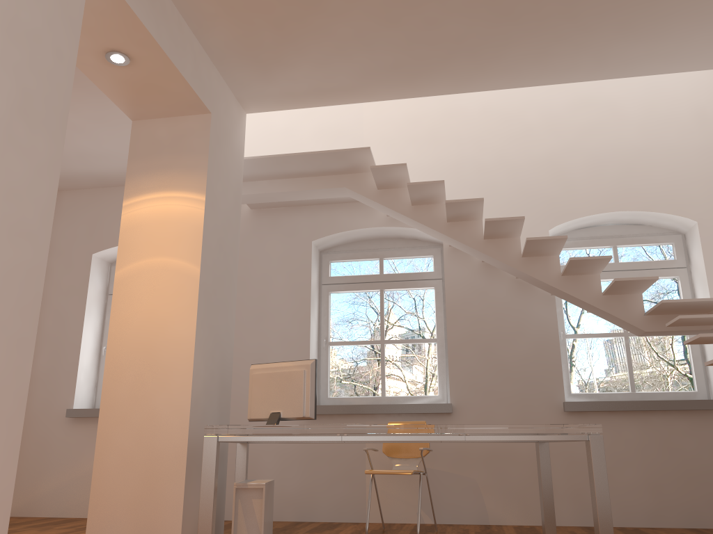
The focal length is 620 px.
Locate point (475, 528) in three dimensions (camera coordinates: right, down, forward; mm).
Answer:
(961, 2116, 4998)

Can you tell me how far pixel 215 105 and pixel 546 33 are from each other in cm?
243

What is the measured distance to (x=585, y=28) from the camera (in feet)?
13.9

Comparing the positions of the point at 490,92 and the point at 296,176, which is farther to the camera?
the point at 490,92

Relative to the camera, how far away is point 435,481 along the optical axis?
5370mm

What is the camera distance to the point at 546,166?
236 inches

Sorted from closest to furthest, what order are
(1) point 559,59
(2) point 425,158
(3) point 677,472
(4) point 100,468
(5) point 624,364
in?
(4) point 100,468
(1) point 559,59
(3) point 677,472
(2) point 425,158
(5) point 624,364

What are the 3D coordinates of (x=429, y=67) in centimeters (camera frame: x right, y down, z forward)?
(55, -151, 467)

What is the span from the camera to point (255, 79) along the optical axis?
190 inches

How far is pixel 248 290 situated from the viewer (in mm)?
6173

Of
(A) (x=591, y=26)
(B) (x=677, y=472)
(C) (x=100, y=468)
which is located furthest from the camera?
(B) (x=677, y=472)

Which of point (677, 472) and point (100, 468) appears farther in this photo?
point (677, 472)

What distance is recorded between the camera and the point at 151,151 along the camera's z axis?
4537 mm

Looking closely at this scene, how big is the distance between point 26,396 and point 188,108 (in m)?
2.61

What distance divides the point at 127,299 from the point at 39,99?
1858 millimetres

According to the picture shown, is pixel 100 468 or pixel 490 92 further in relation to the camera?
pixel 490 92

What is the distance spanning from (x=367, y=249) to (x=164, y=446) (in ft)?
10.4

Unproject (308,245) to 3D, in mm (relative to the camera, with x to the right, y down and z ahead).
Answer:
(-486, -213, 6196)

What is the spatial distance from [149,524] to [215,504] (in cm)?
67

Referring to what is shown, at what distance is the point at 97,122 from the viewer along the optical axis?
17.9ft

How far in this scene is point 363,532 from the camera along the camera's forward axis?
4765mm

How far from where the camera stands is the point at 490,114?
6.26 meters

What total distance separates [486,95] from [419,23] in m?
2.32
